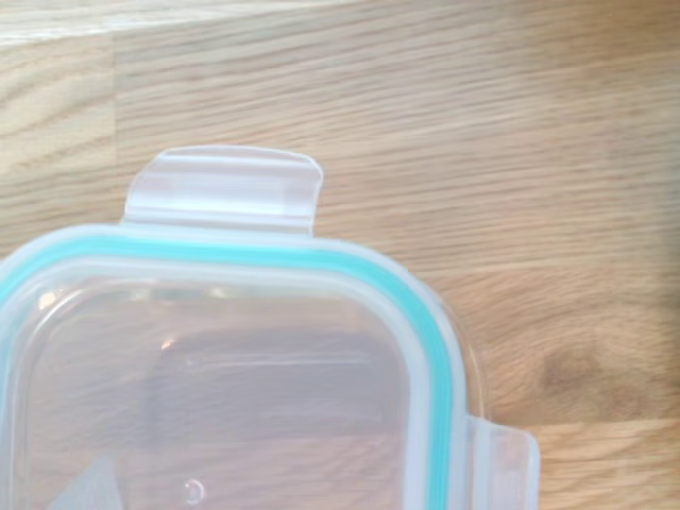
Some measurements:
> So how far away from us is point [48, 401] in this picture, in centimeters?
Approximately 22.6 centimeters.
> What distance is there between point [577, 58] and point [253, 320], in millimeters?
My estimate is 144 millimeters.
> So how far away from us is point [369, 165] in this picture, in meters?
Its depth is about 0.224 meters.
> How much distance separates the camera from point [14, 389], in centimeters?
Its depth is about 22.6 centimeters.
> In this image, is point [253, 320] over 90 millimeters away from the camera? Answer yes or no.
yes
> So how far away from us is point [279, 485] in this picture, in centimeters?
21.6 centimeters or so.
